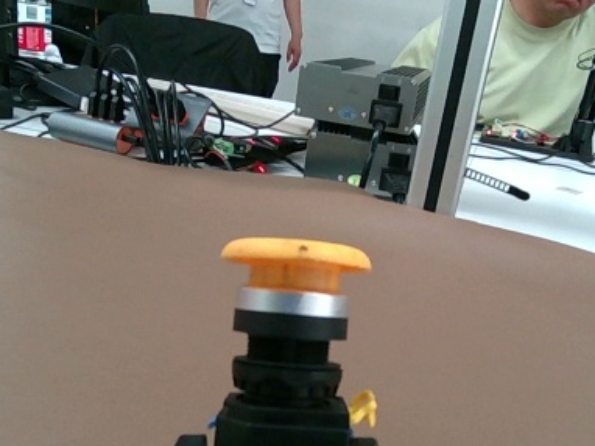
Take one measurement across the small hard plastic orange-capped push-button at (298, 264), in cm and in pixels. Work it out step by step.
Actual span ≈ 3.1 cm
Opposite edges: (232, 260), (367, 269)
Apparent span = sqrt((367 - 232)^2 + (269 - 260)^2) = 135 px
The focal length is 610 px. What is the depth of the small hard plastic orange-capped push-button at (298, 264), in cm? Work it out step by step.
Depth = focal length * actual span / apparent span = 610 * 3.1 / 135 = 14.0 cm
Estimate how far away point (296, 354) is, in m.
0.137
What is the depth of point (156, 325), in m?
0.294
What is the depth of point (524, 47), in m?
1.433
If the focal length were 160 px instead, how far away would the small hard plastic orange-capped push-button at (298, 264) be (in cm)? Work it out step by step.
Depth = focal length * actual span / apparent span = 160 * 3.1 / 135 = 3.7 cm
